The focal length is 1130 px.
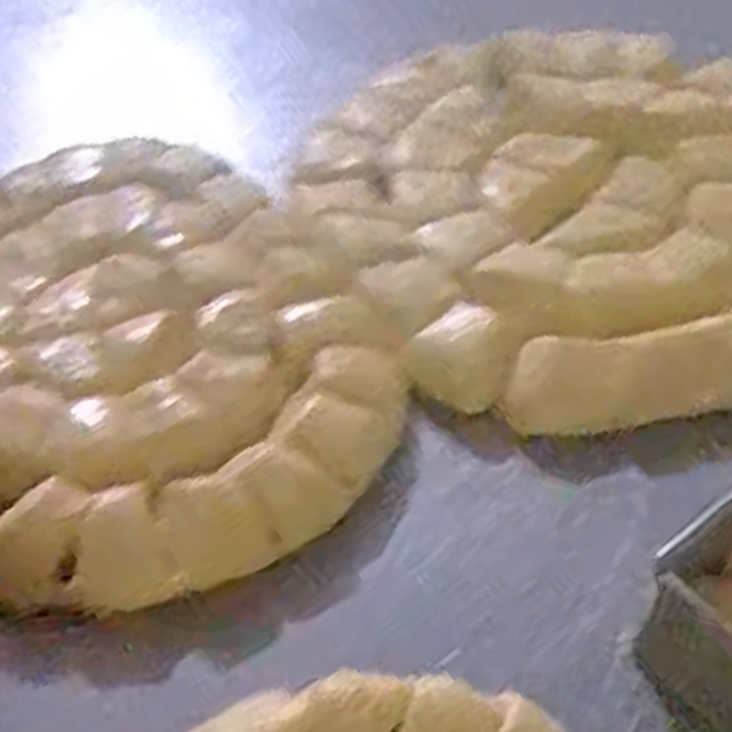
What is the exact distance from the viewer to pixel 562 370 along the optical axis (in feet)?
1.774

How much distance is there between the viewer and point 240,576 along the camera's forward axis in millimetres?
479

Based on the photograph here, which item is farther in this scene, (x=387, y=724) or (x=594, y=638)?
(x=594, y=638)

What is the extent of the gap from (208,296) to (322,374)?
74 millimetres

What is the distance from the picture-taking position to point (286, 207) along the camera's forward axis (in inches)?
24.36

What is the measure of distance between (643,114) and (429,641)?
35.6 cm

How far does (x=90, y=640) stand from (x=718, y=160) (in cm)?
42.4

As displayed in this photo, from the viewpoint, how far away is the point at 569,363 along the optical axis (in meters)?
0.543

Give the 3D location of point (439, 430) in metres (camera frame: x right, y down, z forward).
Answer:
(0.034, 0.030, 0.528)

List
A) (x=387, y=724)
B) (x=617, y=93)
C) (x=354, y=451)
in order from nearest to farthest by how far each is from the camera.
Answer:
(x=387, y=724)
(x=354, y=451)
(x=617, y=93)

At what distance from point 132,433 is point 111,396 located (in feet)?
0.078

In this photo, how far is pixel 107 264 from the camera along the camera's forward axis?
58.0cm

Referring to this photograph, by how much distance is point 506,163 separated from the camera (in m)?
0.643

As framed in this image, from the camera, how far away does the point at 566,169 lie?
2.091ft

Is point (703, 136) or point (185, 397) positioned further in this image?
point (703, 136)

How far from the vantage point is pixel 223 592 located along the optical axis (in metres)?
0.475

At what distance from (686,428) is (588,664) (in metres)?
0.132

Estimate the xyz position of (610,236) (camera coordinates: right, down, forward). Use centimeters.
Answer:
(12.8, -6.8, 60.5)

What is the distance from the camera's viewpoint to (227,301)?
0.553 m

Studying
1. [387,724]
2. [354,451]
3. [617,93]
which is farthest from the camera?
[617,93]

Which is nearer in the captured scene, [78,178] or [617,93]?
[78,178]

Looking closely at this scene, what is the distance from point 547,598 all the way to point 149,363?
207 millimetres

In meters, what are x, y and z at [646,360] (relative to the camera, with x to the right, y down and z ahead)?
(0.132, -0.003, 0.546)
